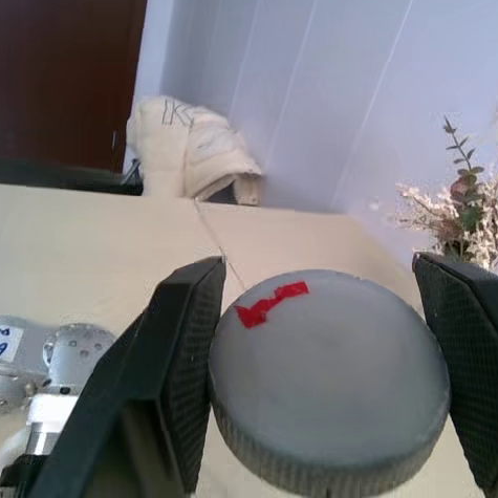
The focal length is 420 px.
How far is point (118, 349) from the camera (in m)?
0.067
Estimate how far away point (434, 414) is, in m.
0.072
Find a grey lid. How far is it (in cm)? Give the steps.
Position in the image: (330, 387)
Opposite edges: (212, 383), (448, 383)
Apparent size = 448 − 212 = 236 px
Real size ≈ 4.4 cm
Depth = focal length × real size / apparent size = 420 × 4.4 / 236 = 7.8 cm
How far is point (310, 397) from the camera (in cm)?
7.2
